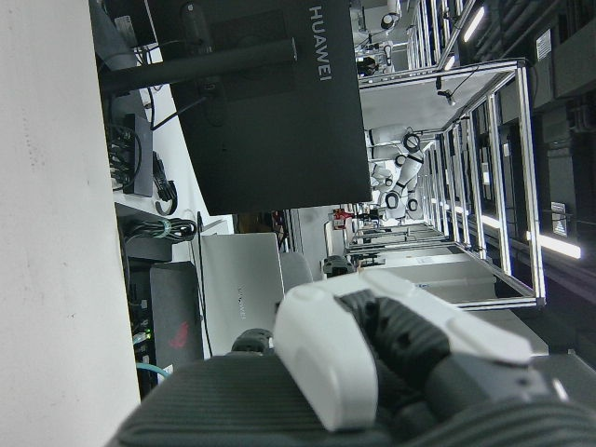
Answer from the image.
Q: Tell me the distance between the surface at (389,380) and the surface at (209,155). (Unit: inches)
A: About 30.1 in.
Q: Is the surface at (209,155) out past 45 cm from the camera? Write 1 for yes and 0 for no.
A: 1
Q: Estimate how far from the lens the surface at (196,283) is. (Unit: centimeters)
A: About 88.4 cm.
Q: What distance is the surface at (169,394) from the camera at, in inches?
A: About 3.7 in.
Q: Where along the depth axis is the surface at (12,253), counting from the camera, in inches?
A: About 16.8 in.
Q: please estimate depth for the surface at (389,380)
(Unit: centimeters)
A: About 9.2 cm.
